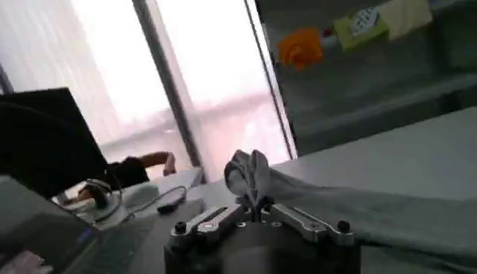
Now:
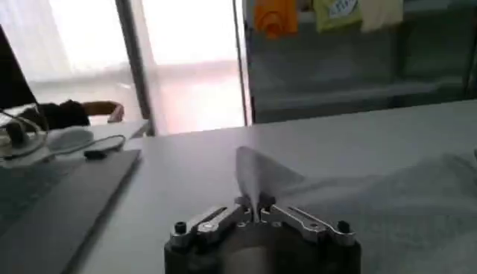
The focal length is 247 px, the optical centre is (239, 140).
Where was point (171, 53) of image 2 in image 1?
[209, 98]
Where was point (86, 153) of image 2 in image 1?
[159, 208]
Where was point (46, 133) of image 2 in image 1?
[120, 192]
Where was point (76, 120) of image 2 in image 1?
[139, 177]
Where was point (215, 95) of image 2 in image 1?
[254, 129]
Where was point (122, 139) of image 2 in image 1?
[184, 190]
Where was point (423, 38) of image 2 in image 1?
[463, 28]
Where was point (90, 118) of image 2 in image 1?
[147, 169]
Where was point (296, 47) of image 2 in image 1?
[325, 68]
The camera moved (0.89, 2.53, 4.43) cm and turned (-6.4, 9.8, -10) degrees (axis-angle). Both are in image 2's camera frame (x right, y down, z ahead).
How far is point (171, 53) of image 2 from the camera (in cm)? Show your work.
Same point in image 1: (209, 98)
Lens distortion: small
Corrected for the turn = (209, 98) rotated by (6.4, -9.8, 10) degrees = (174, 58)
Parallax in y = 58 - 53 = 5 px, too small to triangulate
Depth by eye ≈ 161.6 cm
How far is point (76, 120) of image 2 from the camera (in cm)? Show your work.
Same point in image 1: (139, 177)
Lens distortion: small
Corrected for the turn = (139, 177) rotated by (6.4, -9.8, 10) degrees = (84, 128)
Parallax in x = 84 - 76 = 8 px, too small to triangulate
Depth by eye ≈ 148.3 cm
